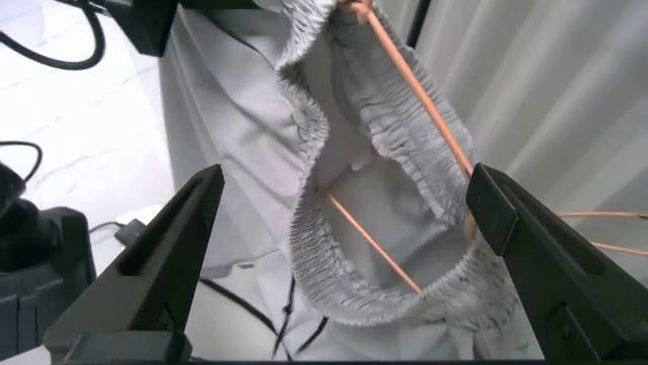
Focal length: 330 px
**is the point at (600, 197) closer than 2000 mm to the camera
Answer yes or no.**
Yes

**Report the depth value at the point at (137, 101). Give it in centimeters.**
163.9 cm

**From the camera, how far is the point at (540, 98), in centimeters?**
103.5 cm

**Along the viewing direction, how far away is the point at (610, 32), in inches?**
32.4 in

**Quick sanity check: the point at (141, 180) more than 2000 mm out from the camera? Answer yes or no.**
No

